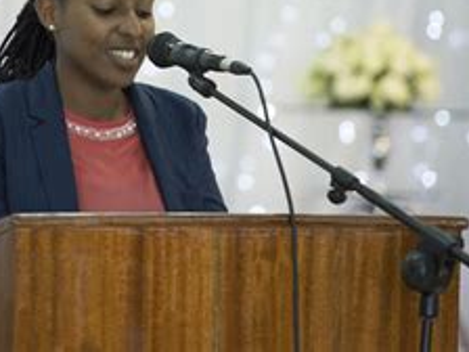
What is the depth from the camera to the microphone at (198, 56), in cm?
512.1
